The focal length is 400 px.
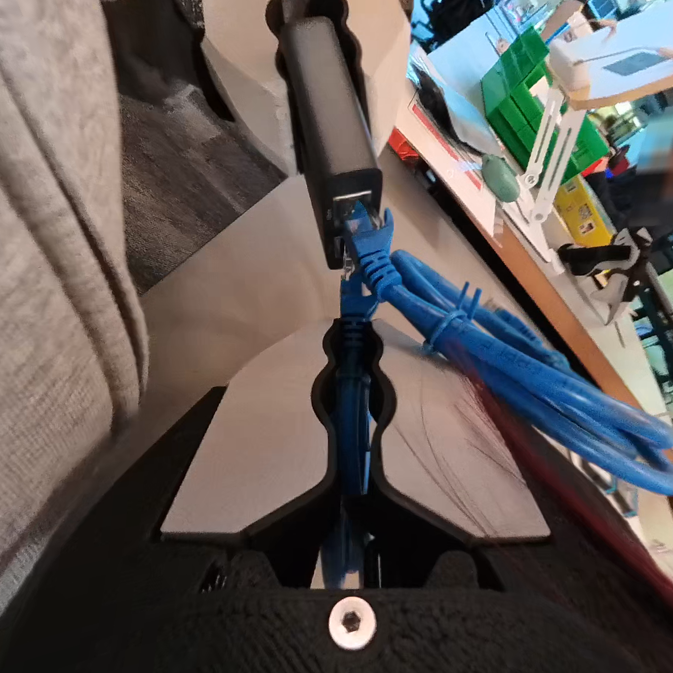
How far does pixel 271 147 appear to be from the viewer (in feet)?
0.427

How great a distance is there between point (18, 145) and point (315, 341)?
0.072m

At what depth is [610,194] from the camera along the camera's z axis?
167.9 centimetres

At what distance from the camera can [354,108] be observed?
0.115 m

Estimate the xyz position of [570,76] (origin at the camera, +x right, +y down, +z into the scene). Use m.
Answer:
(0.250, -0.276, 0.418)

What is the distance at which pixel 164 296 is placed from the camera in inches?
7.63

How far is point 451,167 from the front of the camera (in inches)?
16.88

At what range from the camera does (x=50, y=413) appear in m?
0.070

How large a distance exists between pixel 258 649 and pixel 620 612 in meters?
0.048

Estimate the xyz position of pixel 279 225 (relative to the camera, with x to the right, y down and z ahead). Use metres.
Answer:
(-0.038, -0.075, 0.274)

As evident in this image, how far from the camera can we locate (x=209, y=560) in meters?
0.061

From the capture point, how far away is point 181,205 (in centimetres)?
117.2

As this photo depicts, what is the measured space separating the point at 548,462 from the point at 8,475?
0.092m

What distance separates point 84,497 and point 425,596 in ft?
0.438

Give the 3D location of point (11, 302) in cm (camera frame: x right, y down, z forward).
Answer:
(-4.6, -0.5, 5.9)

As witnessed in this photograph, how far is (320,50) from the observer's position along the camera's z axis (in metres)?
0.122
